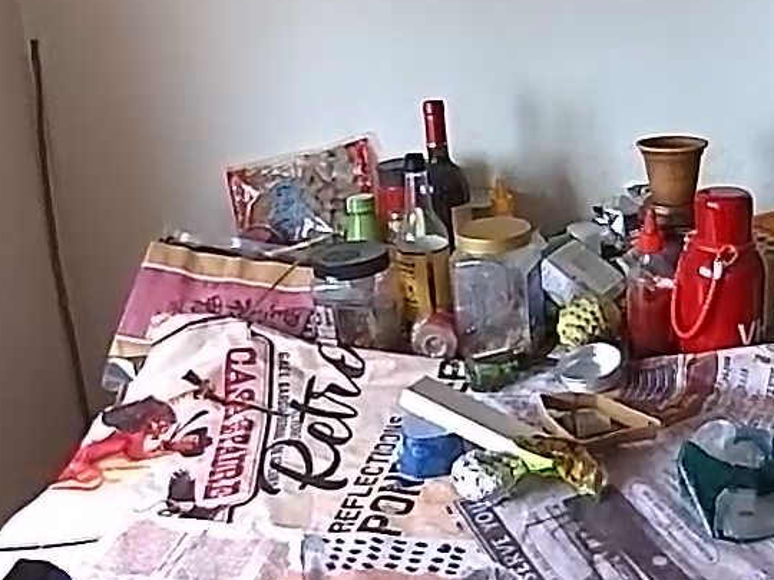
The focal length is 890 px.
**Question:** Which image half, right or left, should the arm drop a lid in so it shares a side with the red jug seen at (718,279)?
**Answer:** right

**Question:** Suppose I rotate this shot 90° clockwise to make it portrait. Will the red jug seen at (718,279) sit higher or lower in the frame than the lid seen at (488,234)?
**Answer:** lower

